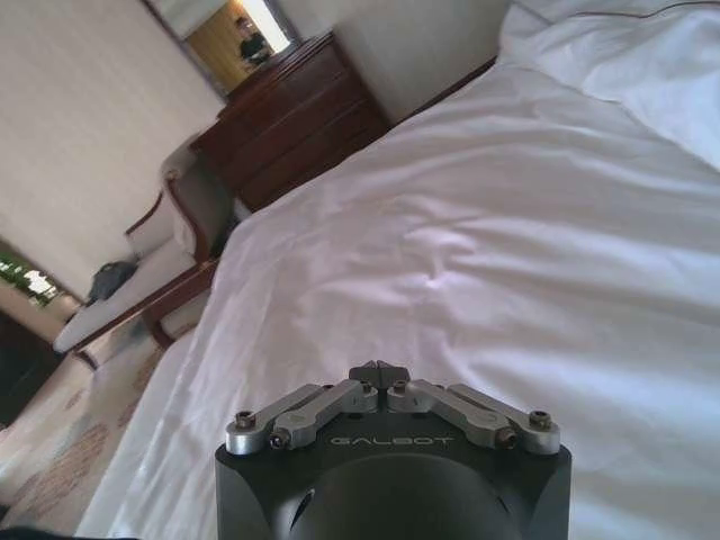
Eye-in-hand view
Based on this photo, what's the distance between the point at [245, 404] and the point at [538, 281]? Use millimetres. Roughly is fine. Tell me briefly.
The Euclidean distance from the point at [245, 404] to the point at [538, 281] measures 487 mm.
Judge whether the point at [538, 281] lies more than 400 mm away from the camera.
yes
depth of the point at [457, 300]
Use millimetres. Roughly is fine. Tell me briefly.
The point at [457, 300] sits 604 mm from the camera.
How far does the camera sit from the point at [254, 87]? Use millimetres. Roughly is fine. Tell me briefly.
From the lens, the point at [254, 87] is about 2722 mm away.
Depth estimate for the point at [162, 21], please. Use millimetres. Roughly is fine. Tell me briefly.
In camera coordinates, the point at [162, 21] has a depth of 2749 mm.
